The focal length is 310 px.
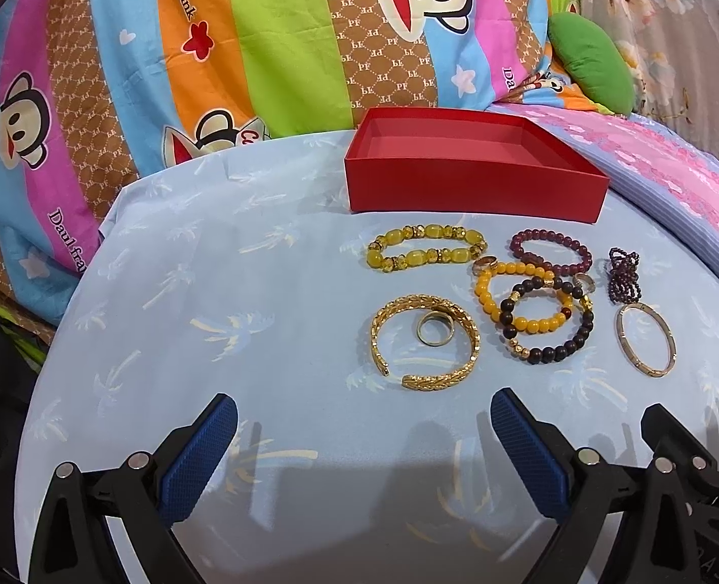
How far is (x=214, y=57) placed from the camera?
0.322 metres

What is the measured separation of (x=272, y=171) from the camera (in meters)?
0.372

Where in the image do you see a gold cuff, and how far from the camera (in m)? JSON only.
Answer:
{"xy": [435, 383], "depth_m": 0.139}

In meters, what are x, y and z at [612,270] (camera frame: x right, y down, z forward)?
(0.190, -0.018, 0.177)

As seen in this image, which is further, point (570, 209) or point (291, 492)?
point (570, 209)

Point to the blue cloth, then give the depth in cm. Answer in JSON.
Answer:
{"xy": [209, 301], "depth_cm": 20.3}

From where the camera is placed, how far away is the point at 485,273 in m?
0.189

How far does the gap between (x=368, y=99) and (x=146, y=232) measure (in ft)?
1.177

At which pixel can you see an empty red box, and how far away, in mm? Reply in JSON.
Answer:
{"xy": [472, 186], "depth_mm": 233}

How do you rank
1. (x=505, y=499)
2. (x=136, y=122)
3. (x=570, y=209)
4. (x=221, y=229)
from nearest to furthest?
(x=505, y=499)
(x=570, y=209)
(x=221, y=229)
(x=136, y=122)

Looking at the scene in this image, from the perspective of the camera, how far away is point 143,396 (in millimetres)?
147

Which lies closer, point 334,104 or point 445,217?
point 445,217

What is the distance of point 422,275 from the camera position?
201 millimetres

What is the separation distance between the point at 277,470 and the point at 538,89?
77.3cm

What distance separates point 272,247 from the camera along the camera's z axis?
0.795ft

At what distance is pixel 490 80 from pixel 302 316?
54.3cm

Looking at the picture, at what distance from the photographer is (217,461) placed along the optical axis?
0.088 m

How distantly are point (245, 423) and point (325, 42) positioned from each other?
47.7 cm

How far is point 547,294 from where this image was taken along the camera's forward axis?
0.580 feet

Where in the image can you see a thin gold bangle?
(645, 339)

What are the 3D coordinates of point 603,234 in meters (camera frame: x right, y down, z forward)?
(0.227, -0.056, 0.222)
